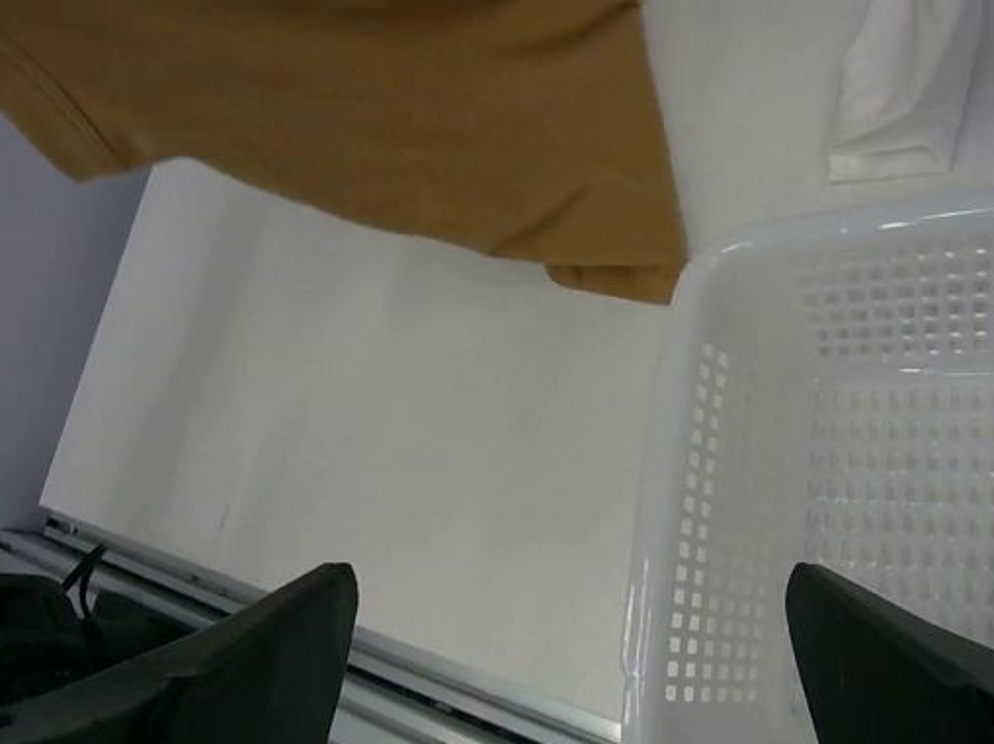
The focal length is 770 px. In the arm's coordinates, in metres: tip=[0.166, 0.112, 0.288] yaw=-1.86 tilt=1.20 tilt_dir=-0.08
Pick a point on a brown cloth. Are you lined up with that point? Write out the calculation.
Brown cloth: at (485, 166)
Going straight down, the gripper lands at: (833, 644)
Gap right in the image ≈ -0.166 m
Gap up in the image ≈ 0.289 m
Image right, in the arm's axes = (cos(yaw), sin(yaw)) = (cos(-1.86), sin(-1.86)) = (-0.285, -0.958)
Image up, in the arm's axes = (-sin(yaw), cos(yaw)) = (0.958, -0.285)
Move = gap right × image right + gap up × image up = -0.166 × (-0.285, -0.958) + 0.289 × (0.958, -0.285) = (0.324, 0.077) m
Goal = tip + move = (0.166, 0.112) + (0.324, 0.077) = (0.490, 0.189) m
Distance to move = √(0.324² + 0.077²) = 0.333 m
Lined up (within 0.02 m)? 0.333 ≥ 0.02, so no
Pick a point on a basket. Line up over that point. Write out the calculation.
Basket: at (932, 399)
Going straight down, the gripper lands at: (833, 644)
Gap right in the image ≈ 0.060 m
Gap up in the image ≈ 0.119 m
Image right, in the arm's axes = (cos(yaw), sin(yaw)) = (cos(-1.86), sin(-1.86)) = (-0.285, -0.958)
Image up, in the arm's axes = (-sin(yaw), cos(yaw)) = (0.958, -0.285)
Move = gap right × image right + gap up × image up = 0.060 × (-0.285, -0.958) + 0.119 × (0.958, -0.285) = (0.097, -0.091) m
Goal = tip + move = (0.166, 0.112) + (0.097, -0.091) = (0.263, 0.021) m
Distance to move = √(0.097² + (-0.091)²) = 0.133 m
Already lined up (within 0.02 m)? 0.133 ≥ 0.02, so no
